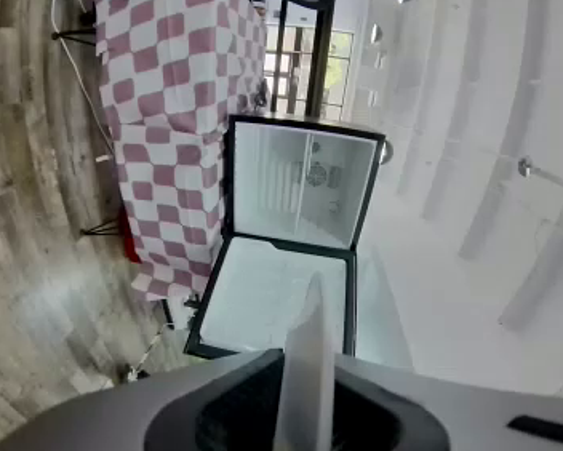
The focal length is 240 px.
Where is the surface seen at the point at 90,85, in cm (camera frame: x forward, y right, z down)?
(85.3, -86.6, -64.0)

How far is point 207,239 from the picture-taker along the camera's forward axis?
0.76m

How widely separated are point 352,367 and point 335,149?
2.847 feet

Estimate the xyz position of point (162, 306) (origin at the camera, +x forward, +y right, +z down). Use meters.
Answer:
(1.815, -0.982, 0.656)

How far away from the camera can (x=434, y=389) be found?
0.203ft

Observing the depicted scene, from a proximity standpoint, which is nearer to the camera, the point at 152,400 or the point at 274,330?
the point at 152,400

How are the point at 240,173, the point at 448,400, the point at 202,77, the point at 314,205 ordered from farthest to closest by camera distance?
1. the point at 314,205
2. the point at 240,173
3. the point at 202,77
4. the point at 448,400

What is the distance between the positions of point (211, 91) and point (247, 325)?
628 millimetres

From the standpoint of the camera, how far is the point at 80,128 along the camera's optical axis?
87.2cm

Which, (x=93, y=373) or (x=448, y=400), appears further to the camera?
(x=93, y=373)

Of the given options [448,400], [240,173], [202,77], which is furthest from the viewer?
[240,173]

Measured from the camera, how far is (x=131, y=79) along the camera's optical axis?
22.52 inches

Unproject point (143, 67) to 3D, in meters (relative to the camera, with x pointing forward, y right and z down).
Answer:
(0.555, -0.383, -0.437)

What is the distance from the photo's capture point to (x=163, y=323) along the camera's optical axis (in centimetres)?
186.7

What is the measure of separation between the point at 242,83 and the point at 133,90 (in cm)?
36.0

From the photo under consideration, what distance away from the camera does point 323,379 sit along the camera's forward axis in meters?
0.08

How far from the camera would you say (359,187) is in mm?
752

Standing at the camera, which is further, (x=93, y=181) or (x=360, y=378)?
(x=93, y=181)

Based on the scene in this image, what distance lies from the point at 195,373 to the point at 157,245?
840 mm

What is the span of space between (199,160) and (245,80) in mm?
387

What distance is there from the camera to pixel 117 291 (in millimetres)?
1284

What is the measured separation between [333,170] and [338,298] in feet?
1.58

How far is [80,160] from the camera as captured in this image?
0.91m
